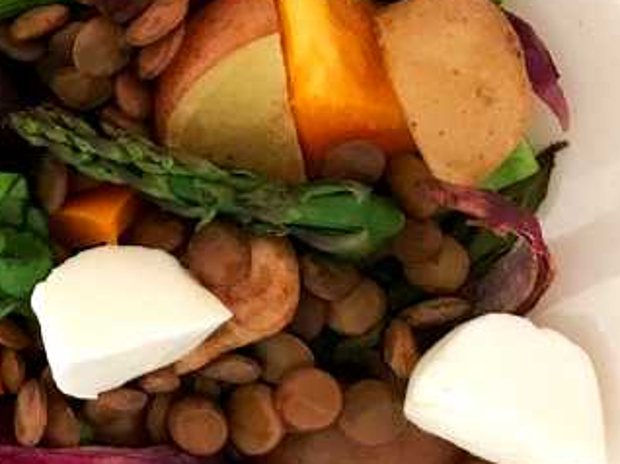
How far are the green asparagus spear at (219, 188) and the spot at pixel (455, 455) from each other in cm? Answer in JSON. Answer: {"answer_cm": 6.1}
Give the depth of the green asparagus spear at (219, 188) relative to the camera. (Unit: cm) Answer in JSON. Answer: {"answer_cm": 39.0}
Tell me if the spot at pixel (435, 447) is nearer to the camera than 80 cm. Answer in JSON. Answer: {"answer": true}
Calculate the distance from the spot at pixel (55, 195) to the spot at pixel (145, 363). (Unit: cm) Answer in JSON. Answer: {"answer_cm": 3.0}
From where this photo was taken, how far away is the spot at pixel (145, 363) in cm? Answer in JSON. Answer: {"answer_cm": 39.3}
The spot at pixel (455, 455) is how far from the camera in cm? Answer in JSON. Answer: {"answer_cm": 40.9}
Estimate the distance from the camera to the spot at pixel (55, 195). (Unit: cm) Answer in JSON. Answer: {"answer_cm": 39.9}
